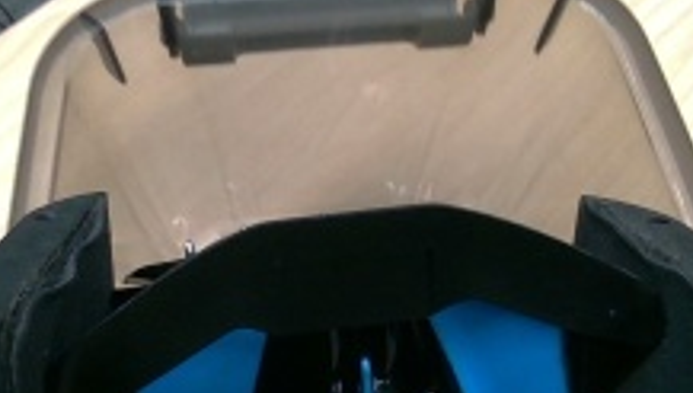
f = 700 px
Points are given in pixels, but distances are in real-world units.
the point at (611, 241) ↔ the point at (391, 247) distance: 3.6 cm.
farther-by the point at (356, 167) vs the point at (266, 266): 24.6 cm.
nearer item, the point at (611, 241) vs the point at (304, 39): The point at (611, 241).
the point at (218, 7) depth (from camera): 20.1 cm.
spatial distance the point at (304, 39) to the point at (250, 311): 15.8 cm.
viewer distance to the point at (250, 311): 7.2 cm.
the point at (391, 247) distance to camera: 7.3 cm.
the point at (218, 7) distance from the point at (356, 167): 13.1 cm.
